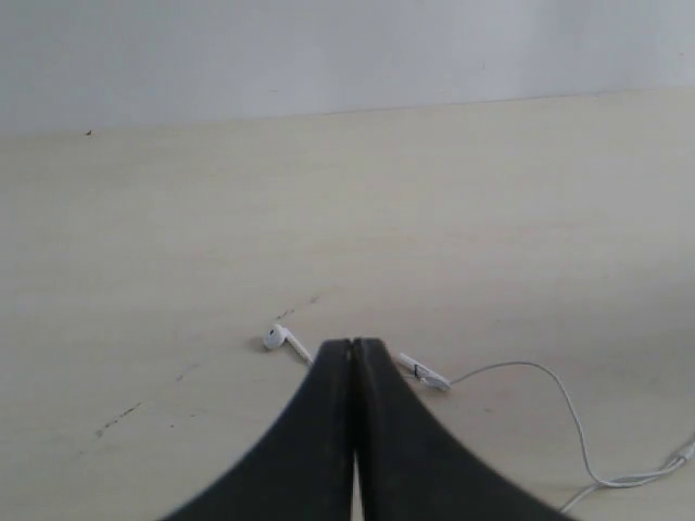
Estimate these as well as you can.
Q: How far must I translate sideways so my jaws align with the earbud at pixel (278,335)?
A) right by 4.7 centimetres
B) left by 4.7 centimetres
A: B)
Q: Along the approach direction, how far must the gripper still advance to reach the earbud at pixel (278,335)?
A) 37.1 centimetres
B) 12.3 centimetres
C) 7.1 centimetres
D) 21.3 centimetres
A: D)
